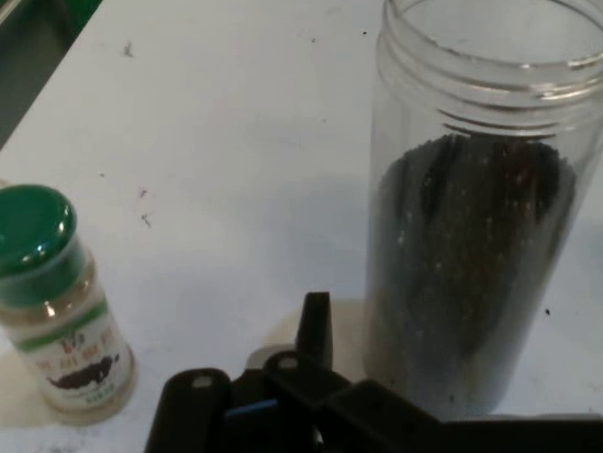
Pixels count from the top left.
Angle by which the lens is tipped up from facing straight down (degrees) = 40
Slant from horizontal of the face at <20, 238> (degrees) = 7
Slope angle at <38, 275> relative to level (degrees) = 89
